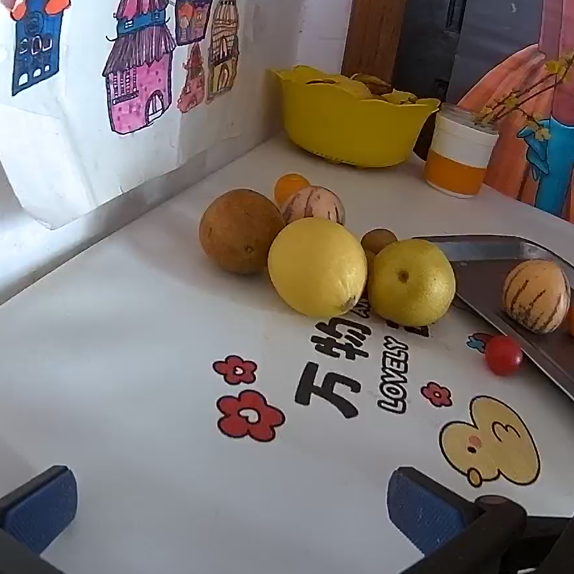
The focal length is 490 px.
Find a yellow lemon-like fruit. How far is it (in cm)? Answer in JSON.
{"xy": [317, 263], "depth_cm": 25.6}
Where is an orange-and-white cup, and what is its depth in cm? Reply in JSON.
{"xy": [463, 144], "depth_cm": 49.5}
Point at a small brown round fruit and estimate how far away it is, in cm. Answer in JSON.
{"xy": [240, 224], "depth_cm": 28.2}
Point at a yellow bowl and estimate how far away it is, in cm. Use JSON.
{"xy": [332, 118], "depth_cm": 49.3}
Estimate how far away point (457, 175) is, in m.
0.520
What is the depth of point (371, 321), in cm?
28.8
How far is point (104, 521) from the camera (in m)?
0.153
